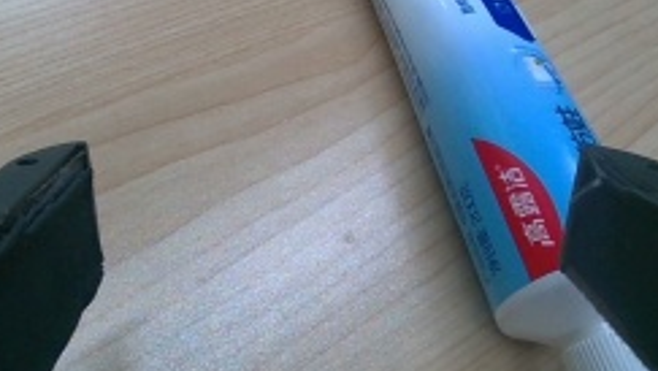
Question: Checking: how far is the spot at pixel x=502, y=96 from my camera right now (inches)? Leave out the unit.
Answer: 5.7

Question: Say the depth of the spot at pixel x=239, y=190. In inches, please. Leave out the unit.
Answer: 5.9

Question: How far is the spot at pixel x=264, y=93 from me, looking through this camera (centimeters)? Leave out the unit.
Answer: 17.1

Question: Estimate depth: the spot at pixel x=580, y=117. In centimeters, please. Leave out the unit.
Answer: 14.3

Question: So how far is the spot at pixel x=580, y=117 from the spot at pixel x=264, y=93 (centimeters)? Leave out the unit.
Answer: 8.4

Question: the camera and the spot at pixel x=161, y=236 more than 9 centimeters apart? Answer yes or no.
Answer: Yes.

